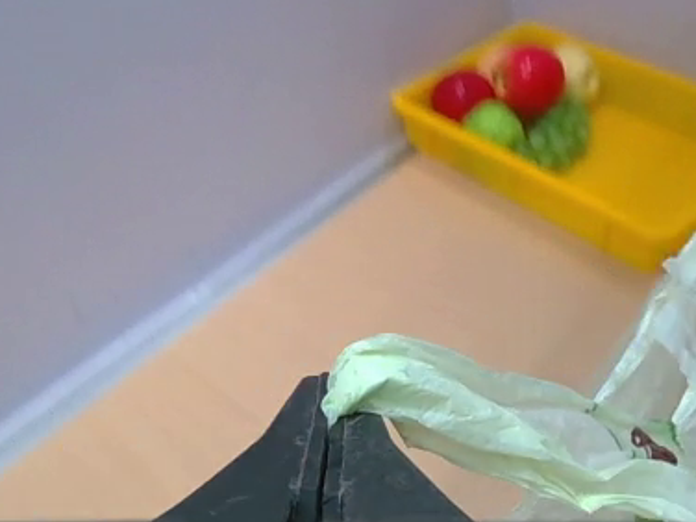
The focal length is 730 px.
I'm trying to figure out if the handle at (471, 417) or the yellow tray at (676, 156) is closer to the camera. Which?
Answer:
The handle is closest.
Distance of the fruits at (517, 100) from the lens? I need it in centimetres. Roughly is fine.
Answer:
About 81 cm from the camera.
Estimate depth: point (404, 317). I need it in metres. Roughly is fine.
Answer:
Its depth is about 0.68 m.
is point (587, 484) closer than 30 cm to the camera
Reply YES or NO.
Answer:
YES
